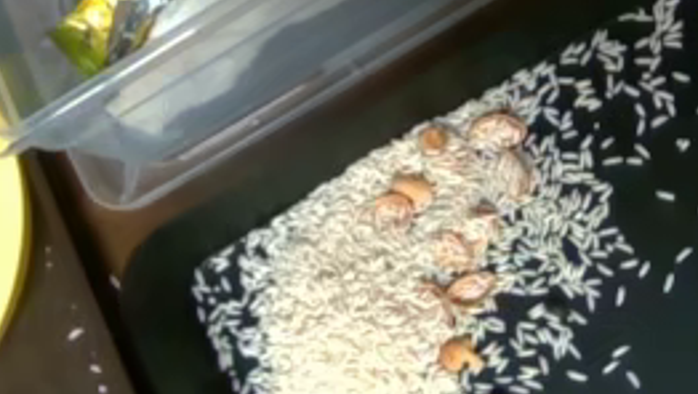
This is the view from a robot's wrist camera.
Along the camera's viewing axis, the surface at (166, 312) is 0.351 m out.
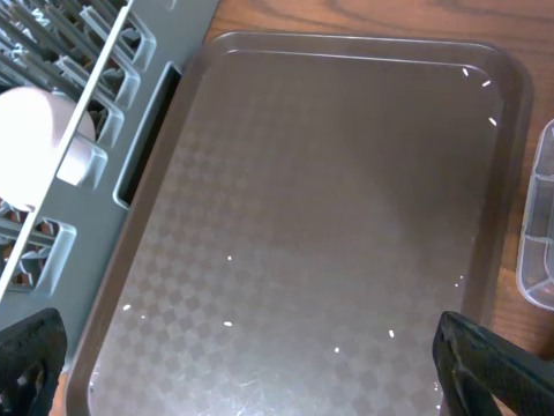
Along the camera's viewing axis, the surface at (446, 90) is 0.318 m out.
